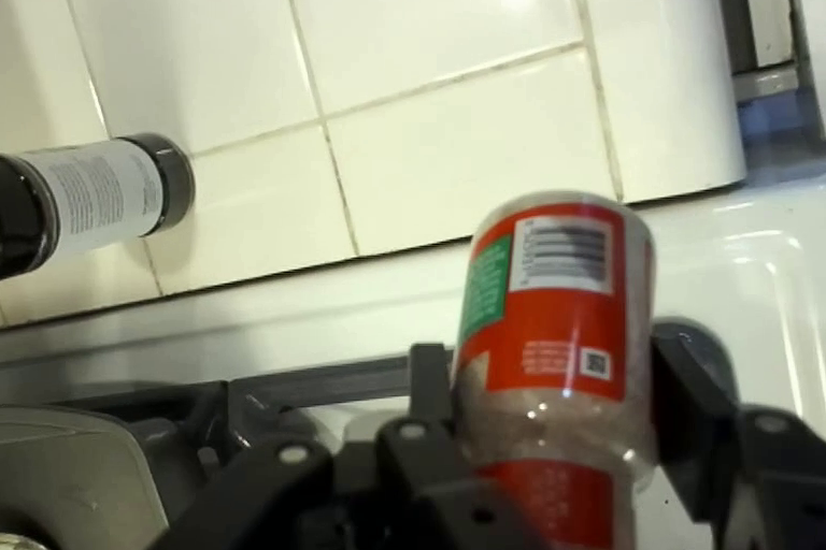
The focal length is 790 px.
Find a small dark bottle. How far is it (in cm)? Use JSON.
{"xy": [8, 212], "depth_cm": 27.2}
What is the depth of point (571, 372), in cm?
14.2
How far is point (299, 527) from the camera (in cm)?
11.0
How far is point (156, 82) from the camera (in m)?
0.355
